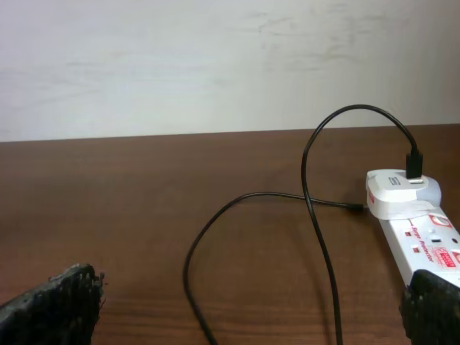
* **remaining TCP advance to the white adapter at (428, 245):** 6.8 inches
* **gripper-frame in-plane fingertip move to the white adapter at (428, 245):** 6.3 inches right, then 4.9 inches down
